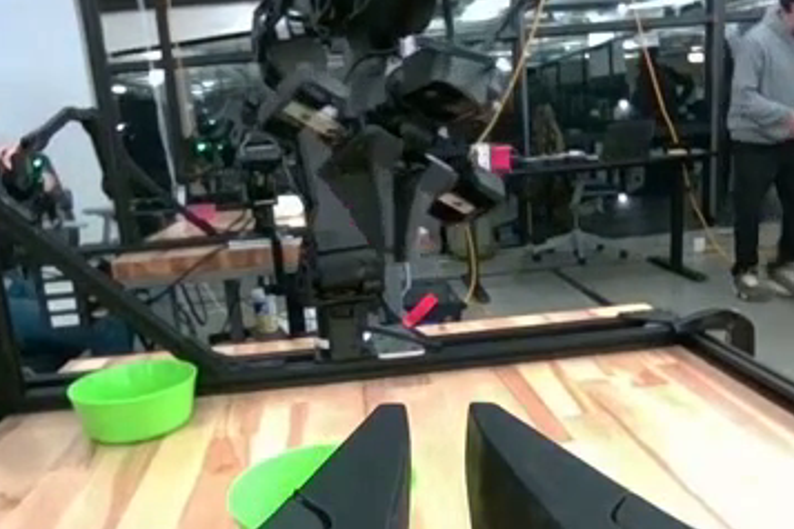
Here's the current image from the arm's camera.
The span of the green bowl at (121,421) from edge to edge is 10.3 centimeters.
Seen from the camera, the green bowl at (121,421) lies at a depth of 64.7 centimeters.
